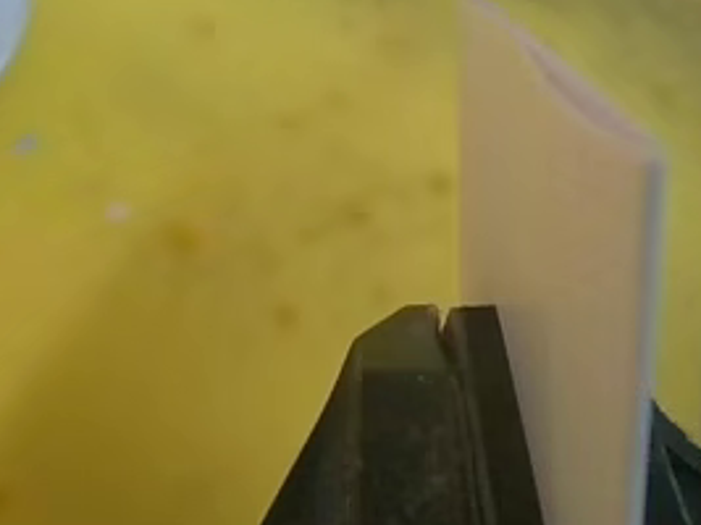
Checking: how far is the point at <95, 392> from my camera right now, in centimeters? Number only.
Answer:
15.7
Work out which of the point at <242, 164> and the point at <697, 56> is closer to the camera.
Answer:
point at <242, 164>
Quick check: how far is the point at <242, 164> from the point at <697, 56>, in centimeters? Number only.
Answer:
21.5
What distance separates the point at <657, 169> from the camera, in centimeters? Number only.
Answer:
5.0
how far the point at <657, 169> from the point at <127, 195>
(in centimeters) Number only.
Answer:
14.5
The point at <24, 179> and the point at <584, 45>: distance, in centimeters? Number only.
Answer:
19.7
